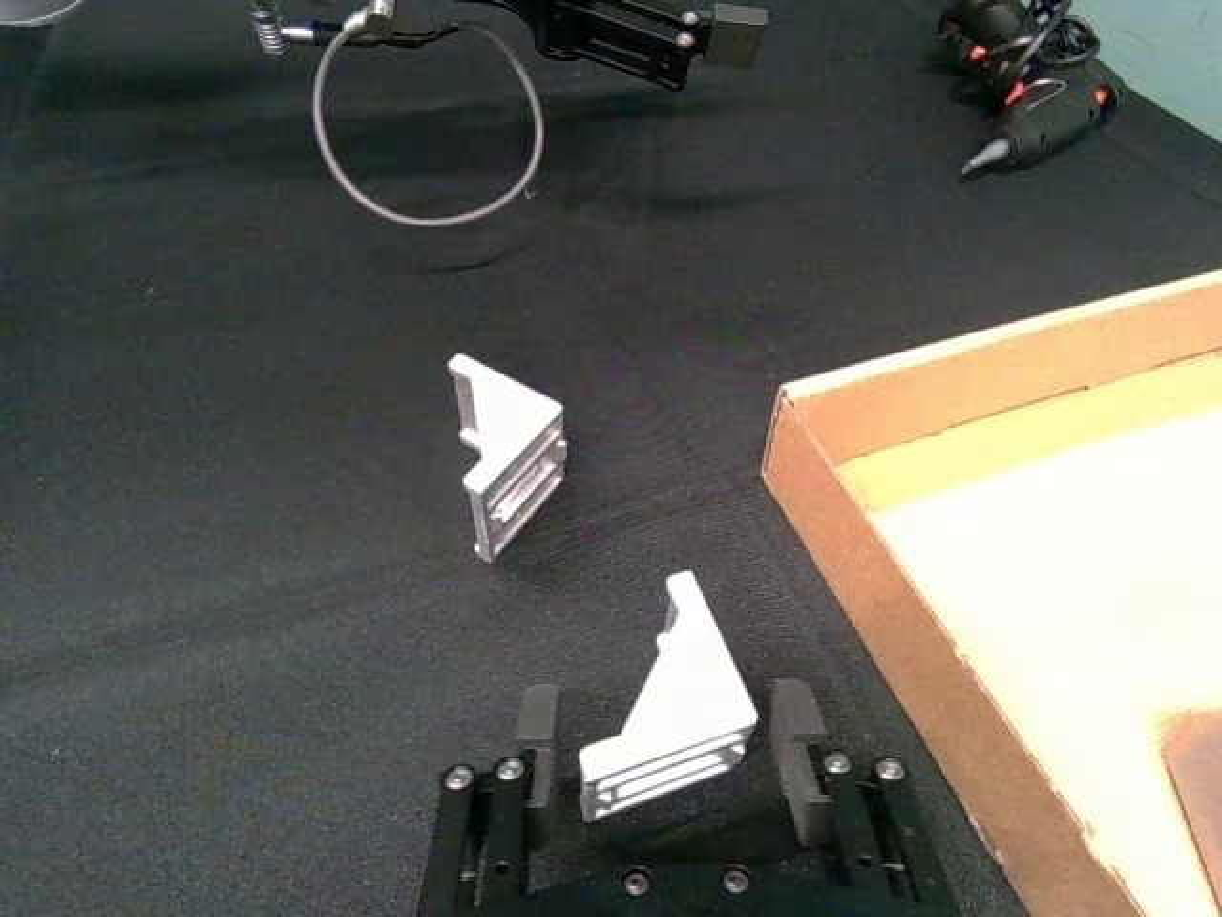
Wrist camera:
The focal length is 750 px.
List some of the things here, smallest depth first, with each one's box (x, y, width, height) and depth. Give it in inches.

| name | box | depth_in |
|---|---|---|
| white plastic bracket | [579, 573, 179, 248] | 6.3 |
| white plastic bracket | [449, 355, 118, 209] | 8.3 |
| cardboard box | [764, 273, 458, 644] | 9.2 |
| black rotary tool | [938, 0, 189, 176] | 14.6 |

